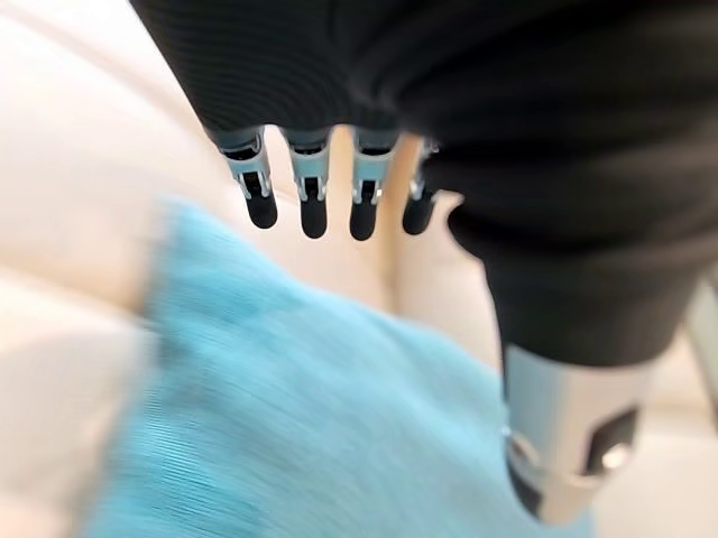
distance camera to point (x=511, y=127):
0.054 meters
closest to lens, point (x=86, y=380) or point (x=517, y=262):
point (x=517, y=262)
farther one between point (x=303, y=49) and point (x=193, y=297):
point (x=193, y=297)
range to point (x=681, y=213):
0.052 meters
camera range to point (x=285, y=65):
0.070 meters
